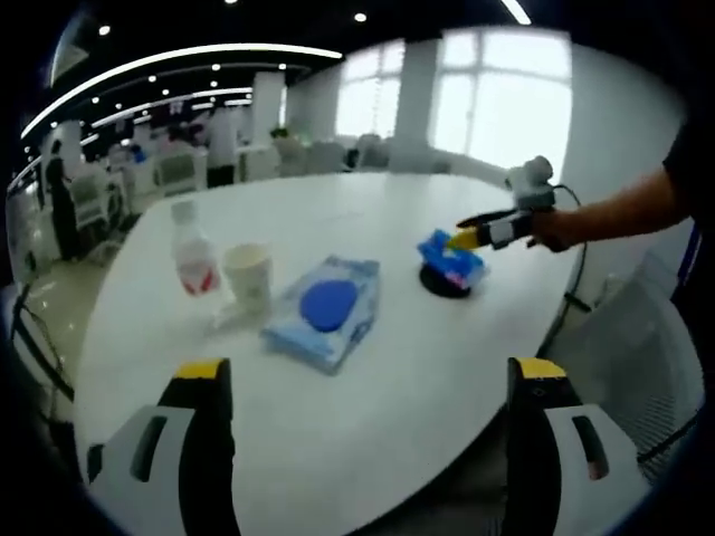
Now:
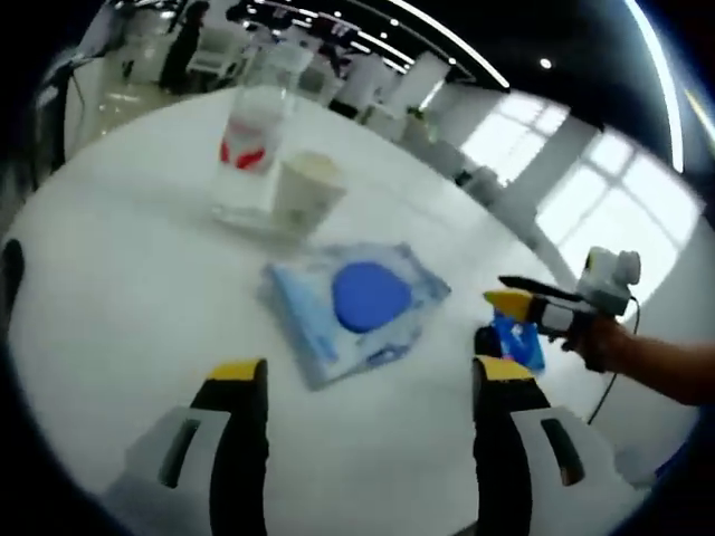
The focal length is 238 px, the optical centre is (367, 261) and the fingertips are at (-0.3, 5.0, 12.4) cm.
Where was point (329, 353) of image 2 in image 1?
[326, 350]
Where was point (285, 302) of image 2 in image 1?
[284, 340]
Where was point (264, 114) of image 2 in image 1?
[195, 248]
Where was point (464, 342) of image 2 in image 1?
[412, 288]
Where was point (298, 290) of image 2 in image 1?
[286, 330]
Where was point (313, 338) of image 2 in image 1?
[312, 348]
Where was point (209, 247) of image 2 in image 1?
[219, 346]
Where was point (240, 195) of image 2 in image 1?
[214, 304]
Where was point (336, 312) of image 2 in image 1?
[315, 326]
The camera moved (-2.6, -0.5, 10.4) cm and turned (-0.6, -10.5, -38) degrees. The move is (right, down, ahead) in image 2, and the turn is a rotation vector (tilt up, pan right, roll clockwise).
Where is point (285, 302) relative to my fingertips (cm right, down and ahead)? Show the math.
Match in image 1: (284, 340)
Lens distortion: small
Without the rotation = (284, 340) rotated by (0.6, 10.5, 38) degrees = (300, 283)
Disparity in y = 283 - 302 = -19 px
Pixels from centre = 283 - 261 = 22 px
Depth = (focal length * move down - pixels from centre * move ahead) / disparity = (238 * (-0.5) - 22 * 10.4) / (-19) = (-119 - 228.8) / (-19) = -347.8 / (-19) = 18.3 cm
Right of the camera ≈ -6.7 cm
Down from the camera ≈ 3.3 cm
From the fingertips = (right, down, depth) - fingertips = (-6.7, 3.3, 18.3) - (-0.3, 5.0, 12.4) = (-6.4, -1.7, 5.9) cm
Between the fingers? no
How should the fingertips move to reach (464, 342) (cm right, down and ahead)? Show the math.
Match in image 1: (412, 288)
Lens distortion: too large to triangulate
Estimated depth ≈ 29.4 cm
Right of the camera ≈ 13.3 cm
Down from the camera ≈ 11.1 cm
From the fingertips = (right, down, depth) - fingertips = (13.3, 11.1, 29.4) - (-0.3, 5.0, 12.4) = (13.6, 6.1, 17.0) cm
Between the fingers? no
